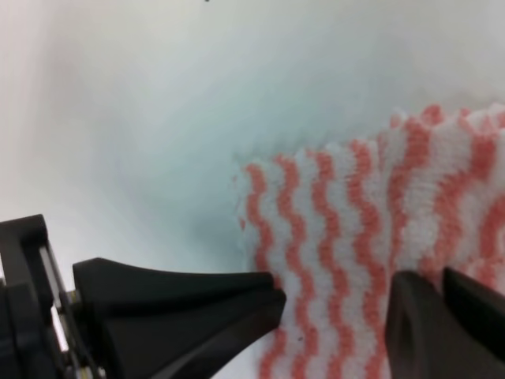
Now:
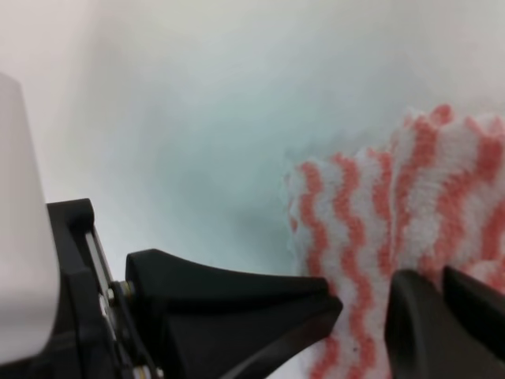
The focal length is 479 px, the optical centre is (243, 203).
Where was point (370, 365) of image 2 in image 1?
[313, 353]
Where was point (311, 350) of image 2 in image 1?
[262, 341]
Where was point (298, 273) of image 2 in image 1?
[248, 269]
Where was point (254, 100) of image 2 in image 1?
[202, 107]
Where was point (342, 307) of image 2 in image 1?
[286, 299]
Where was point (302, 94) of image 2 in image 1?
[246, 99]
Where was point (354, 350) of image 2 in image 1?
[299, 339]
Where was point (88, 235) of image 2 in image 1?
[42, 249]
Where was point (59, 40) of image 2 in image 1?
[18, 58]
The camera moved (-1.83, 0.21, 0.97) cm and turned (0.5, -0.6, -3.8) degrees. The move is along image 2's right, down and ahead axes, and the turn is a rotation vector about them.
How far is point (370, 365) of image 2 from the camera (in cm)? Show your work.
Match in image 1: (313, 353)
Lens distortion: small
With the camera's turn undone = (313, 353) rotated by (-0.5, 0.6, 3.8) degrees = (308, 362)
Parallax in x = 308 − 370 = -62 px
Pixels from centre = 308 − 243 = 65 px
Depth = (focal length × move right − pixels from centre × move ahead) ÷ parallax = (479 × (-1.83) − 65 × 0.97) ÷ (-62) = (-876.57 − 63.05) ÷ (-62) = -939.62 ÷ (-62) = 15.2 cm
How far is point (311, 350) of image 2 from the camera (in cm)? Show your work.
Match in image 1: (262, 341)
Lens distortion: small
With the camera's turn undone = (262, 341) rotated by (-0.5, 0.6, 3.8) degrees = (258, 347)
Parallax in x = 258 − 311 = -53 px
Pixels from centre = 258 − 243 = 15 px
Depth = (focal length × move right − pixels from centre × move ahead) ÷ parallax = (479 × (-1.83) − 15 × 0.97) ÷ (-53) = (-876.57 − 14.55) ÷ (-53) = -891.12 ÷ (-53) = 16.8 cm
